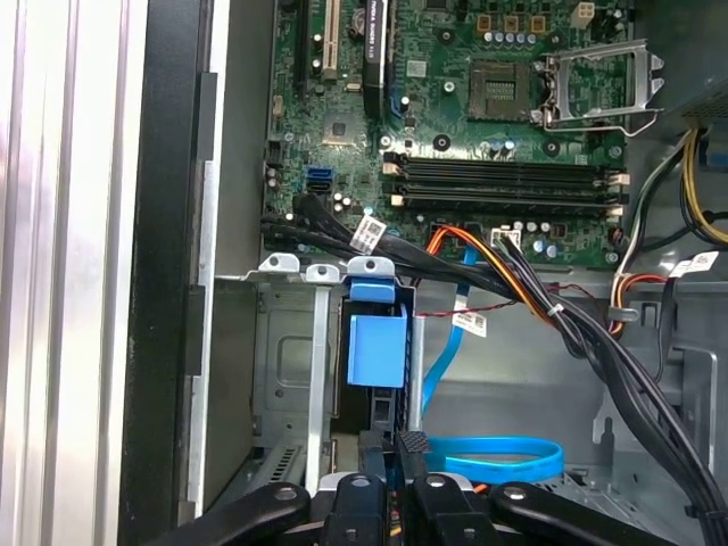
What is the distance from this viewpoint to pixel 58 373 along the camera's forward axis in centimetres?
33.4

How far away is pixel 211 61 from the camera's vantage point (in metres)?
0.16

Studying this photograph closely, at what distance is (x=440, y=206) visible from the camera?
0.29 metres

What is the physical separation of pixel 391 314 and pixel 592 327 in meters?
0.13

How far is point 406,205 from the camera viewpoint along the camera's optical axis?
0.984 ft

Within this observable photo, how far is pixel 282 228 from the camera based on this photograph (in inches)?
11.18

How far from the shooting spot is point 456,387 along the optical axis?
0.32 metres

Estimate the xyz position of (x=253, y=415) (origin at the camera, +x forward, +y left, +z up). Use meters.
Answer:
(0.319, 0.077, -0.097)

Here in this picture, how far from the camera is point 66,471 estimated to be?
0.33 meters

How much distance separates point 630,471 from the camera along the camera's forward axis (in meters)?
0.29

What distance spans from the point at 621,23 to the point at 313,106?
0.22 meters

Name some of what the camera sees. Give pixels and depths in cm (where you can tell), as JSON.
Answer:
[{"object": "disk", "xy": [375, 347], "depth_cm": 16.6}, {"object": "blue flat cable", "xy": [501, 461]}]

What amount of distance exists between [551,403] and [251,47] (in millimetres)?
306

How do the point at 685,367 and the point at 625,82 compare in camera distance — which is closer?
the point at 685,367

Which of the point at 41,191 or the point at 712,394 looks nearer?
the point at 712,394

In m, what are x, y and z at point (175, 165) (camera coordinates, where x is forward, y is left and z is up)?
(0.154, 0.063, 0.038)

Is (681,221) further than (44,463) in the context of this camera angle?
No

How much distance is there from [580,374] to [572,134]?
16.8 cm
